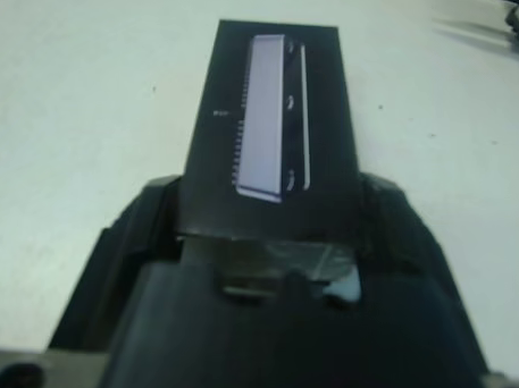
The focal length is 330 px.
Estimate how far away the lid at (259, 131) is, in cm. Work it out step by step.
Real span: about 5.5 cm
Edge pixels: (195, 128), (352, 137)
Span in the image = sqrt((352 - 195)^2 + (137 - 128)^2) = 157 px
Distance from the camera = focal length * real span / span in the image = 330 * 5.5 / 157 = 11.6 cm
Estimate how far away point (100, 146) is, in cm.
16.1
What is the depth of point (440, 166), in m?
0.182
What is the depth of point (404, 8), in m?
0.250
